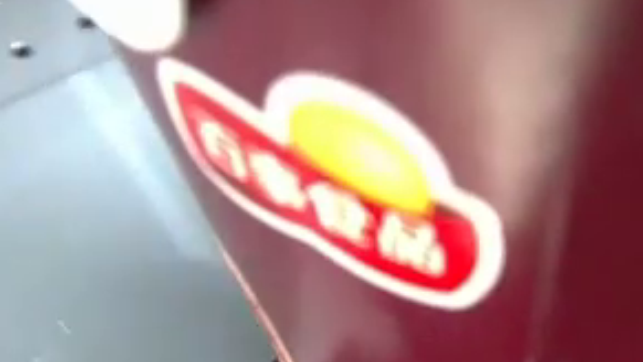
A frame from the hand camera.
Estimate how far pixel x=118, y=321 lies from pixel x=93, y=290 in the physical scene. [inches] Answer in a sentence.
The direct distance between pixel x=93, y=290 and pixel x=118, y=321 works out to 0.5 inches.
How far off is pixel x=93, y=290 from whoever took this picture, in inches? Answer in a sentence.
The distance between the lens and pixel x=93, y=290 is 9.2 inches.
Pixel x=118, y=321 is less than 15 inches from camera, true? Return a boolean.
True
